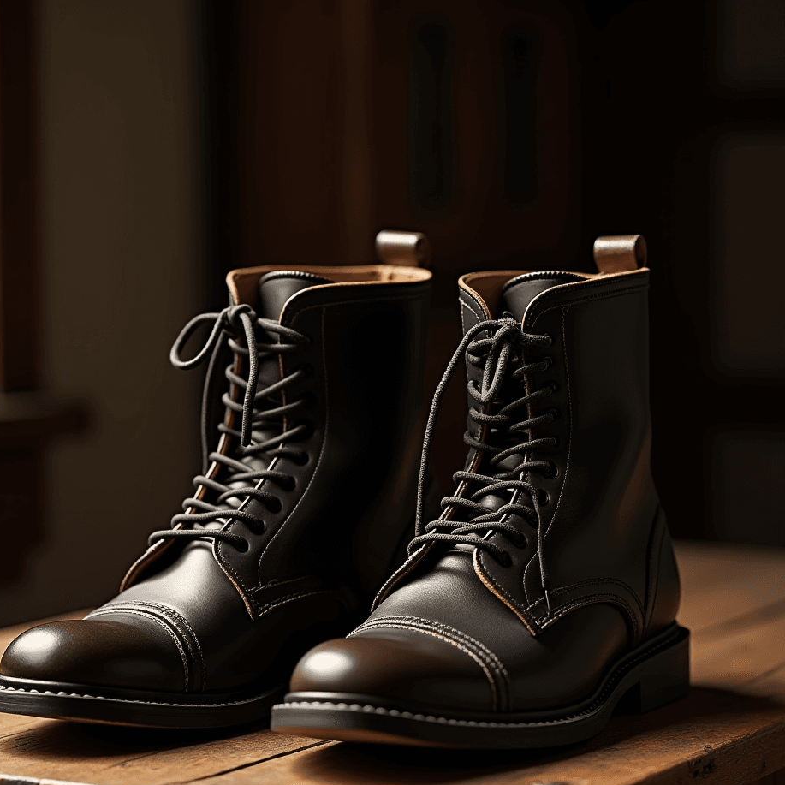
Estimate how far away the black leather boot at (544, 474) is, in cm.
134.9
